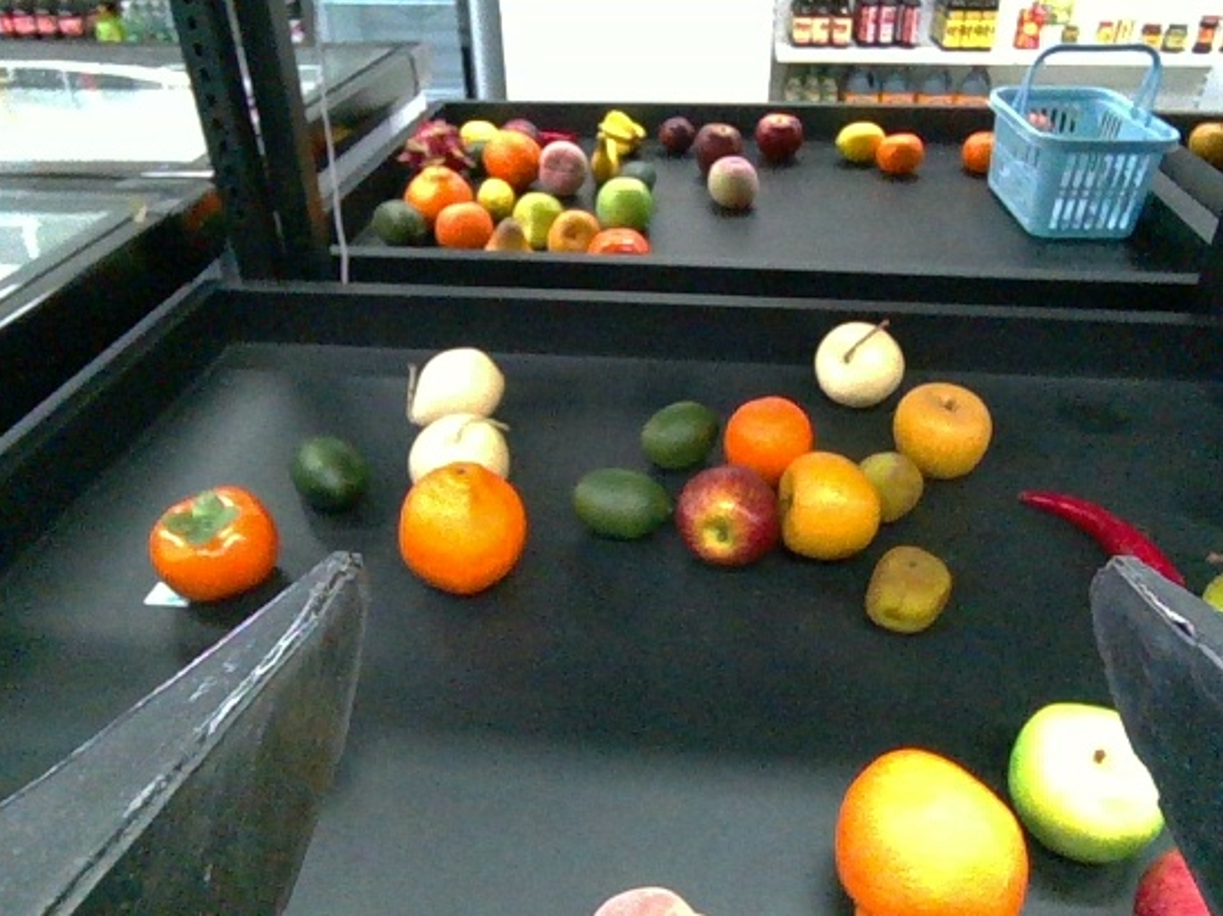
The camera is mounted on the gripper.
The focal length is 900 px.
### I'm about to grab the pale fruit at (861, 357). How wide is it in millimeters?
About 86 mm.

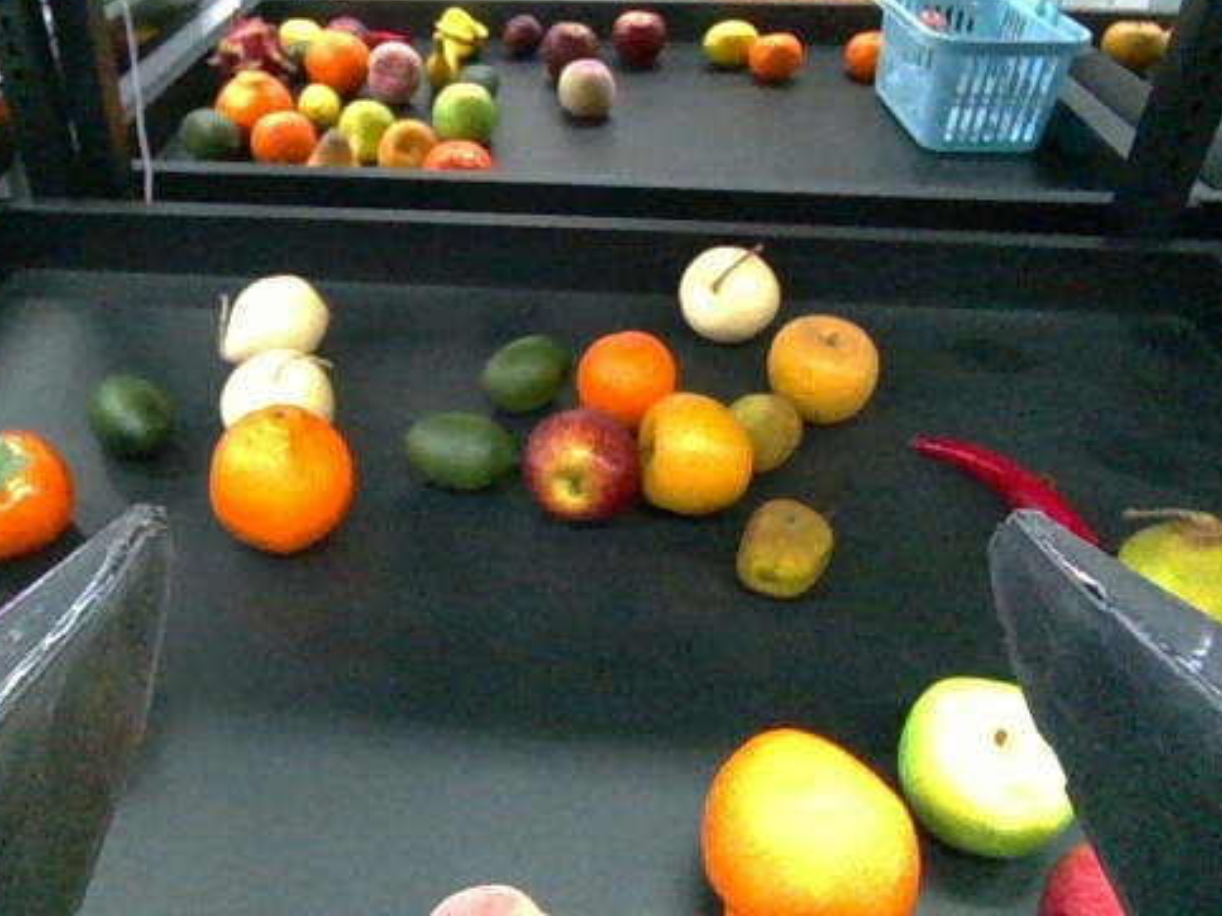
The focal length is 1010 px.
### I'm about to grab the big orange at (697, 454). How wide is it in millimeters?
About 77 mm.

